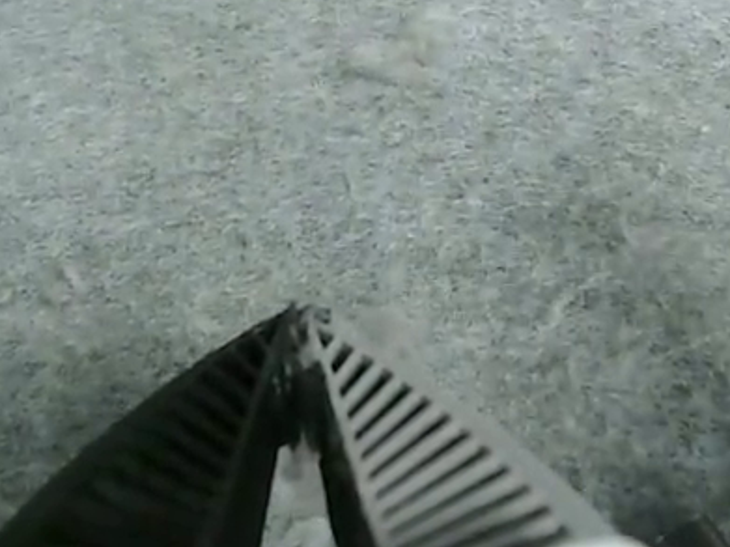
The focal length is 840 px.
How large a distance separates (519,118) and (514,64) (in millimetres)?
29

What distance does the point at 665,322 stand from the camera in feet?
0.750

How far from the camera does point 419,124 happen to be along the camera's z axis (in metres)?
0.278

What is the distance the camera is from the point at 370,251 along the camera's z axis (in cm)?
24.3

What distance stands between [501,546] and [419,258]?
15.8cm

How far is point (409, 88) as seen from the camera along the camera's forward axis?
29.0 cm

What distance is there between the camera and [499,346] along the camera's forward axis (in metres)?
0.223

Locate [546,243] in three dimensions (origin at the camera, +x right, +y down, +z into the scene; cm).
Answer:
(5.3, -0.9, 24.6)

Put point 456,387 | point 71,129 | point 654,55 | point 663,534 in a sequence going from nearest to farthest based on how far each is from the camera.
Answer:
point 663,534 → point 456,387 → point 71,129 → point 654,55

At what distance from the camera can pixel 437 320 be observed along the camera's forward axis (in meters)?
0.228

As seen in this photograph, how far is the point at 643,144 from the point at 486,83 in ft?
0.187

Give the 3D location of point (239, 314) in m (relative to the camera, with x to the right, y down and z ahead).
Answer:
(-0.034, 0.011, 0.229)

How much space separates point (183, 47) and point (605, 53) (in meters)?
0.155

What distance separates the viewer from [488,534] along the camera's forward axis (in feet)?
0.292

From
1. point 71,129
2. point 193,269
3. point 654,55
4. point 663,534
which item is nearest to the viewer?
point 663,534

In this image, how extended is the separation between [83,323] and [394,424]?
143 millimetres

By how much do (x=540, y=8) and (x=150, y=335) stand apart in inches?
7.77

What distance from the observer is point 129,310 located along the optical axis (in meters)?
0.229

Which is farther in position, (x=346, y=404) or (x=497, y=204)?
(x=497, y=204)

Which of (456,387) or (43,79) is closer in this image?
(456,387)

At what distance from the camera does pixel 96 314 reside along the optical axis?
228 millimetres

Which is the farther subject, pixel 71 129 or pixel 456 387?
pixel 71 129

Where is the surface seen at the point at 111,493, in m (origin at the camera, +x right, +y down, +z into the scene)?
(-0.028, 0.024, 0.093)
